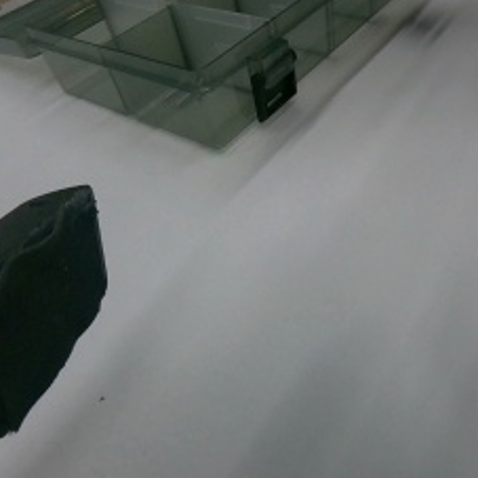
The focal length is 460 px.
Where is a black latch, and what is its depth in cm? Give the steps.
Position in the image: (272, 74)
Opposite edges: (272, 43), (272, 112)
Size in the image = 112 - 43 = 69 px
True size ≈ 3.1 cm
Depth = focal length * true size / size in the image = 460 * 3.1 / 69 = 20.7 cm
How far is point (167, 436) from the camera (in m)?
0.129
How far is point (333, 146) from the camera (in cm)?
20.7
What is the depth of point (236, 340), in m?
0.147
